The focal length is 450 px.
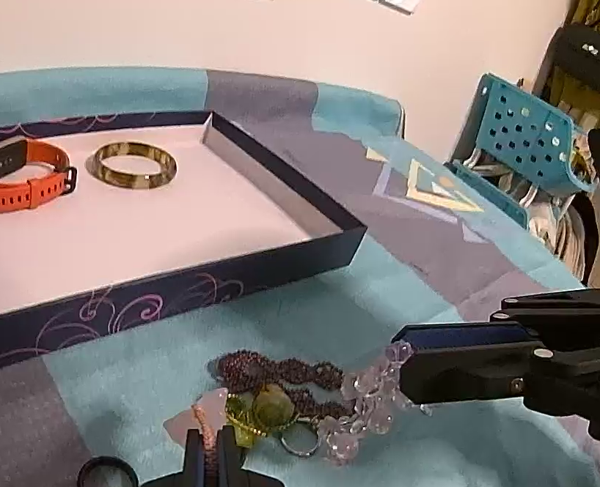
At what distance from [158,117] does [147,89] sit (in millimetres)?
86

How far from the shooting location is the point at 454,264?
37.0 cm

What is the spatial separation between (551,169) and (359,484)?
2.827 feet

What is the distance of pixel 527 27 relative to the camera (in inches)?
35.22

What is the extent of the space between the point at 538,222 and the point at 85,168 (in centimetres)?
90.3

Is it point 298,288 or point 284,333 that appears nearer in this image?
point 284,333

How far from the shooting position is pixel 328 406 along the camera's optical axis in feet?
0.658

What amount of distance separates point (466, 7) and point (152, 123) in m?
0.656

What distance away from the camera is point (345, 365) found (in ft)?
0.750

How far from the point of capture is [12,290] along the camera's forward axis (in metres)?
0.185

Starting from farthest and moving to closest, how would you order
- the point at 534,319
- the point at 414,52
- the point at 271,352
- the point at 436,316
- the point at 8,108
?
the point at 414,52 > the point at 8,108 > the point at 436,316 > the point at 271,352 > the point at 534,319

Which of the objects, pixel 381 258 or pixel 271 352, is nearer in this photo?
pixel 271 352

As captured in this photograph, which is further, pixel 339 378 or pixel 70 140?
pixel 70 140

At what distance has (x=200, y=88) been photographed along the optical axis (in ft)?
1.487

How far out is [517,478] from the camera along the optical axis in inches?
8.06

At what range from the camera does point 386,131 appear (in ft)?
2.274

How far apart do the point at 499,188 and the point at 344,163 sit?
0.614 meters

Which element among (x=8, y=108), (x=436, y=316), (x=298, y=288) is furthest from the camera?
(x=8, y=108)

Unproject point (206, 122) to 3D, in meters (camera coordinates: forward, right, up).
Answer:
(0.385, -0.078, 0.109)

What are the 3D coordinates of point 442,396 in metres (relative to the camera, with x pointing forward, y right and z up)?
(0.142, 0.050, -0.049)

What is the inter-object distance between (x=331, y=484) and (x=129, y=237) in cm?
17.5

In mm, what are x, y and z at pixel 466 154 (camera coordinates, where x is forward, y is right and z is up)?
(982, 388, 215)

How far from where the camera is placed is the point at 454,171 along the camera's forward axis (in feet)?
3.248
